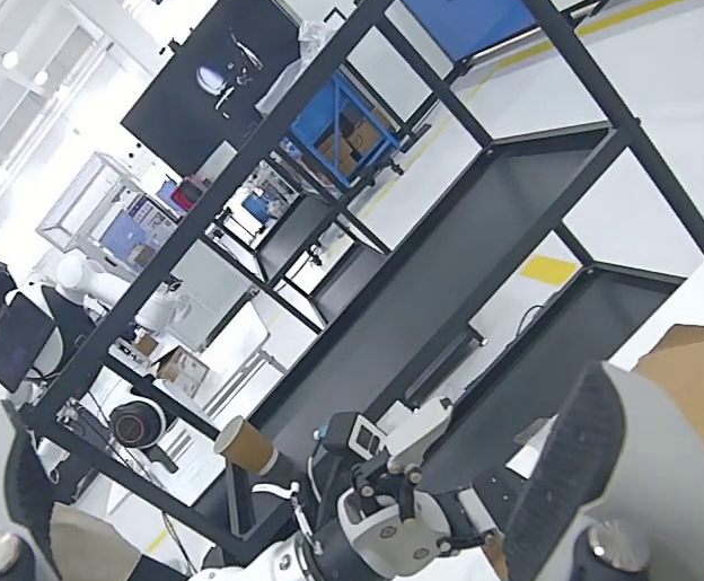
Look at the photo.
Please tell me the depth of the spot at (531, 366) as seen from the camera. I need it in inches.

Looks like 43.9 inches.

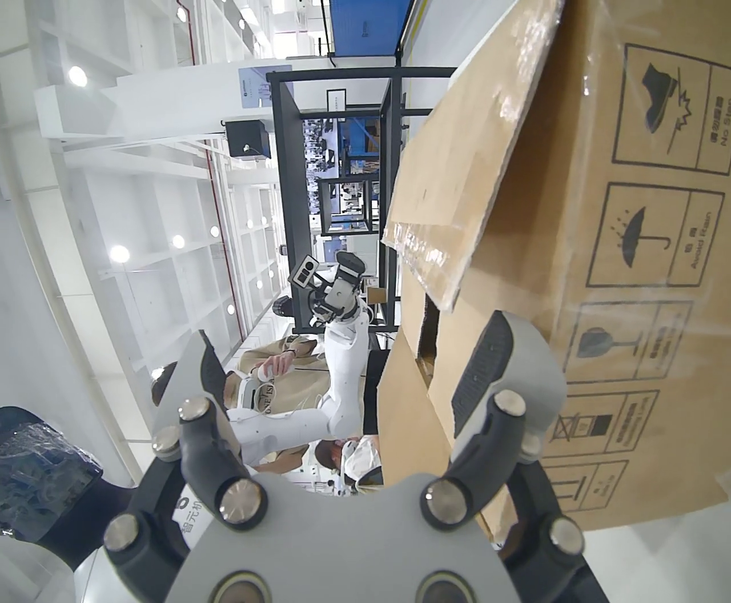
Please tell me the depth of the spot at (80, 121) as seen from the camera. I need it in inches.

Looks like 103.3 inches.

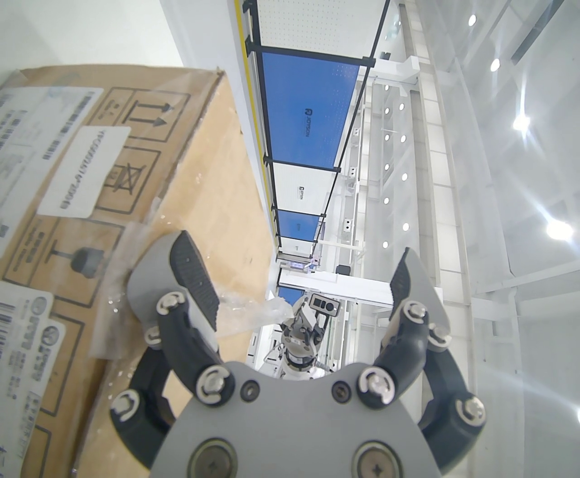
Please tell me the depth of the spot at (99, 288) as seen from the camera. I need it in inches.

Looks like 3.0 inches.

